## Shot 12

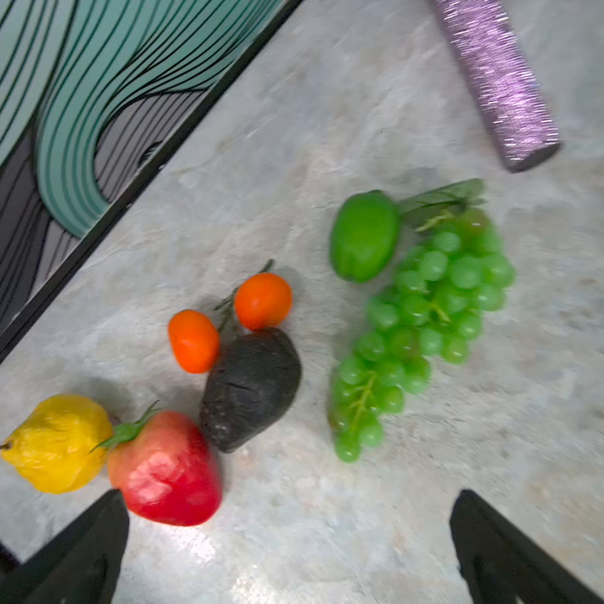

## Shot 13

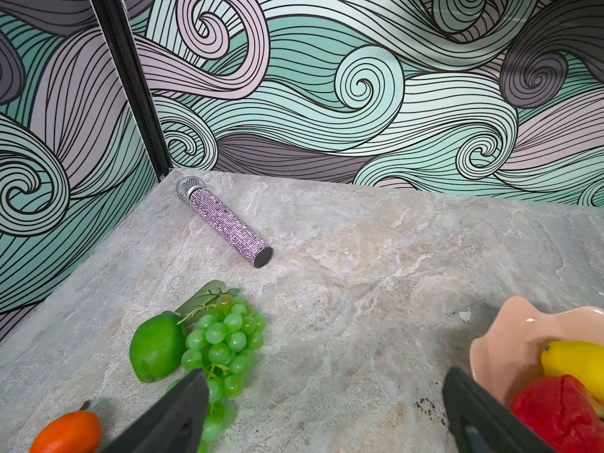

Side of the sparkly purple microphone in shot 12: right.
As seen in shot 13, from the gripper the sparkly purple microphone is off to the left.
